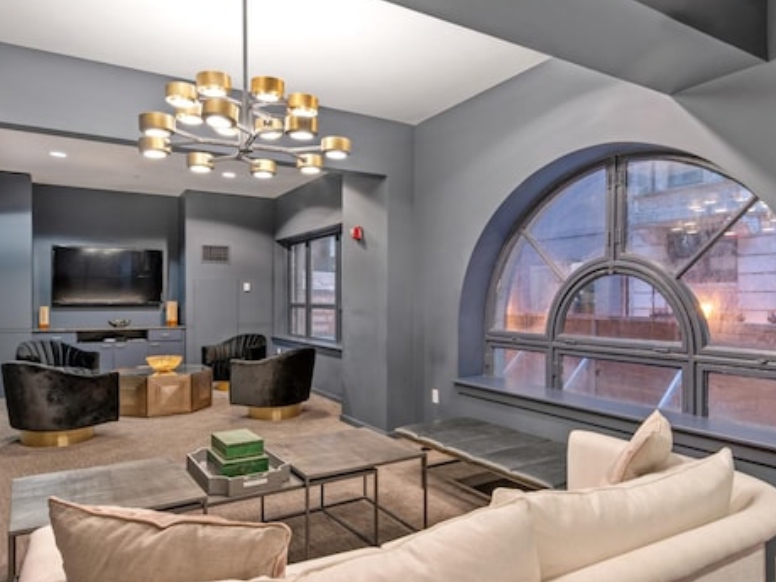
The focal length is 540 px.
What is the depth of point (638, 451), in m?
1.936
